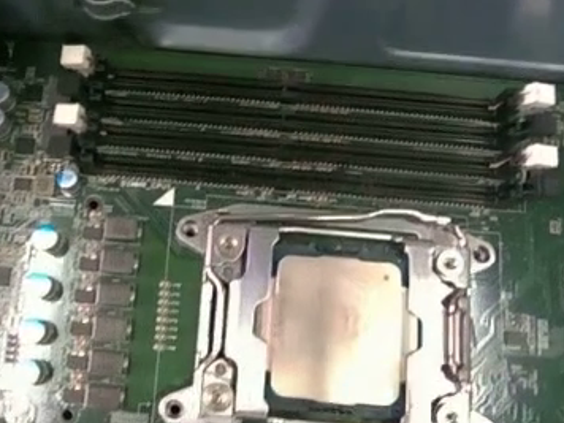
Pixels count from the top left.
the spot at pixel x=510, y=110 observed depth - 21.5 cm.
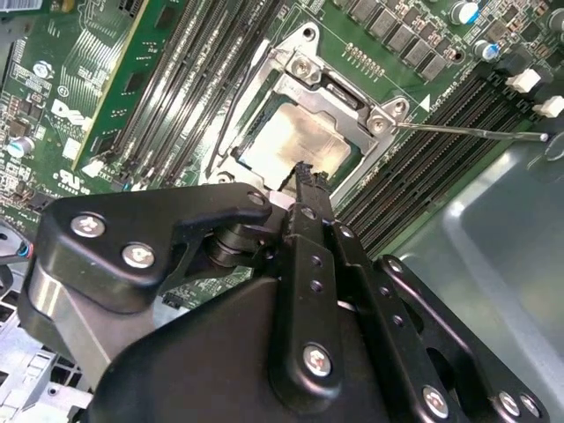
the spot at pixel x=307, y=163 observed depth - 17.9 cm.
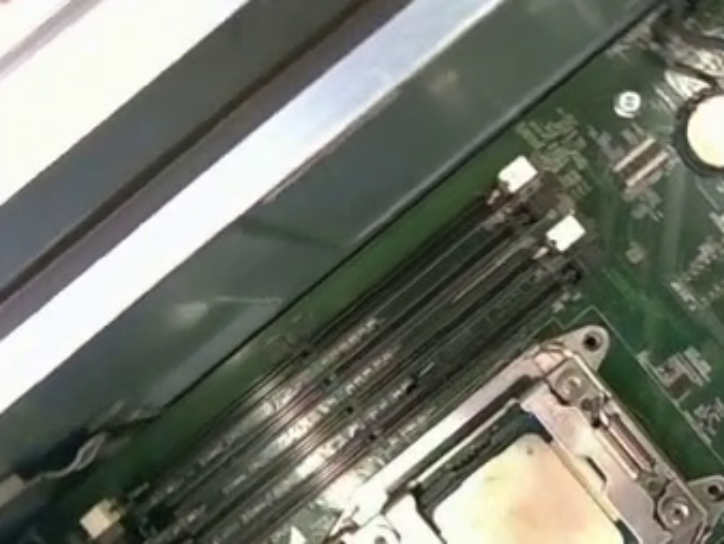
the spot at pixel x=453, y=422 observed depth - 24.2 cm.
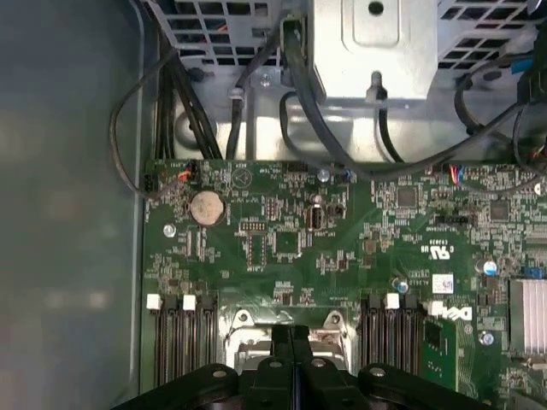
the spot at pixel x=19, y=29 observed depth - 10.3 cm.
